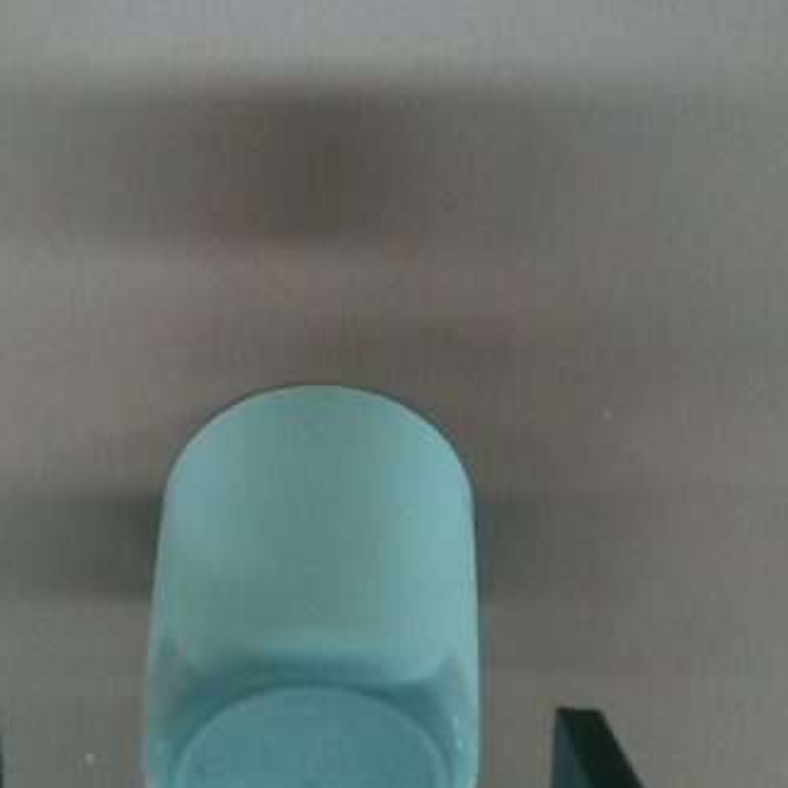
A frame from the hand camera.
end effector lateral offset to the pale mint green plastic cup at (311,641): Right 0.5 cm
the pale mint green plastic cup at (311,641) depth value: 14.7 cm
